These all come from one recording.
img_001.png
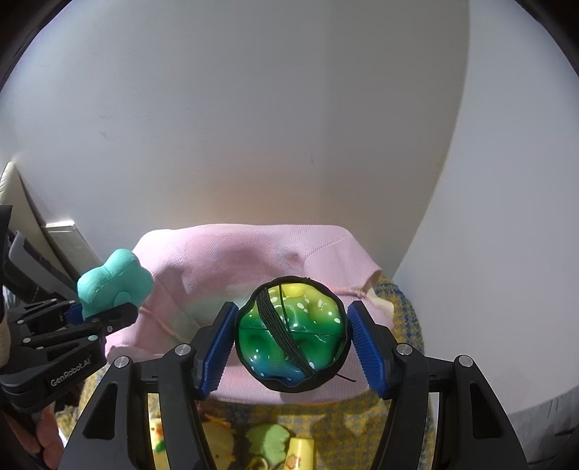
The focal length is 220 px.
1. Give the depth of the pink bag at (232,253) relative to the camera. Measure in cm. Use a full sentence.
The camera's distance to the pink bag at (232,253) comes out to 28.1 centimetres.
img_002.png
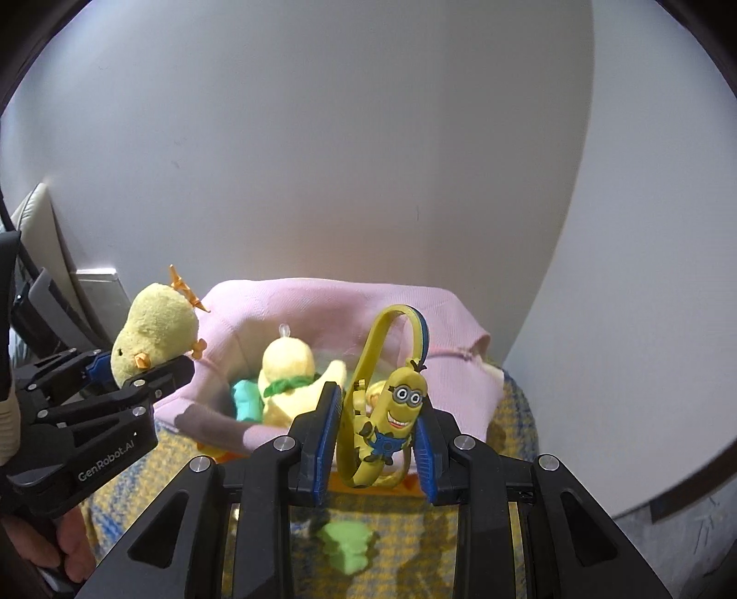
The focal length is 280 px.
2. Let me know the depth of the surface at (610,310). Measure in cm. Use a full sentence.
The surface at (610,310) has a depth from the camera of 21.6 centimetres.
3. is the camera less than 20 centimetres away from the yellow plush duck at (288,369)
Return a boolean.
false
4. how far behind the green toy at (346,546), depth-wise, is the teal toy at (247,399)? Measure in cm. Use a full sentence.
Depth-wise, the teal toy at (247,399) exceeds the green toy at (346,546) by 5.7 centimetres.
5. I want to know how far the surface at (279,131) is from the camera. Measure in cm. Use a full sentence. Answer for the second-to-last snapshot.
As far as I can tell, the surface at (279,131) is 27.0 centimetres from the camera.
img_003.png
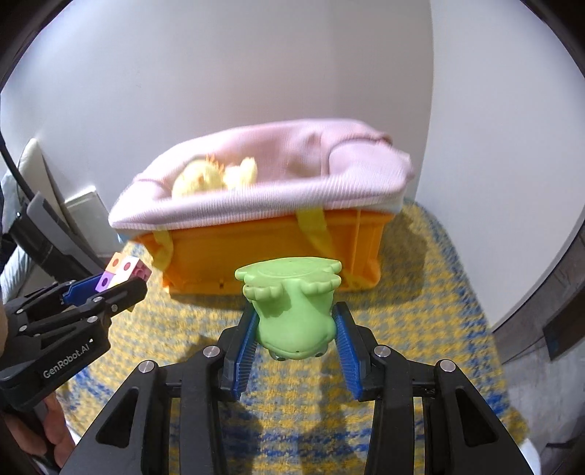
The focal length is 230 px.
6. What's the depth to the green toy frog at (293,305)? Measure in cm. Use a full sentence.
The depth of the green toy frog at (293,305) is 9.4 centimetres.
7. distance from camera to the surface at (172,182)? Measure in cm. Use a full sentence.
The estimated depth of the surface at (172,182) from the camera is 23.6 centimetres.
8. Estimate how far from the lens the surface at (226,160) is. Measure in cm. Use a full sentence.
In camera coordinates, the surface at (226,160) has a depth of 28.7 centimetres.
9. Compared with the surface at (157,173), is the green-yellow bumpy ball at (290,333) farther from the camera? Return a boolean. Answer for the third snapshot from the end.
false
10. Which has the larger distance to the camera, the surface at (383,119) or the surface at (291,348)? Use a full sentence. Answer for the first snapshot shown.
Of the pair the surface at (383,119) and the surface at (291,348), the one farther out is the surface at (383,119).
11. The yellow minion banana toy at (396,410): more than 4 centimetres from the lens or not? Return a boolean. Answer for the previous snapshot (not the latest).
true
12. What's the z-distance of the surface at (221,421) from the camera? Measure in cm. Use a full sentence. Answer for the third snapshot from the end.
The camera is separated from the surface at (221,421) by 23.1 centimetres.
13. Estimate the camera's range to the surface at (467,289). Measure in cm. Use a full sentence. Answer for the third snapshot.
From the lens, the surface at (467,289) is about 22.2 centimetres away.
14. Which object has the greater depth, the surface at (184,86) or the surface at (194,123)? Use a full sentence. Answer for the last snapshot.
In terms of distance to the camera, between the surface at (184,86) and the surface at (194,123) the larger belongs to the surface at (194,123).
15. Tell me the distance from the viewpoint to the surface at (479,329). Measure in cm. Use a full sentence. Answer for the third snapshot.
The estimated depth of the surface at (479,329) from the camera is 18.7 centimetres.
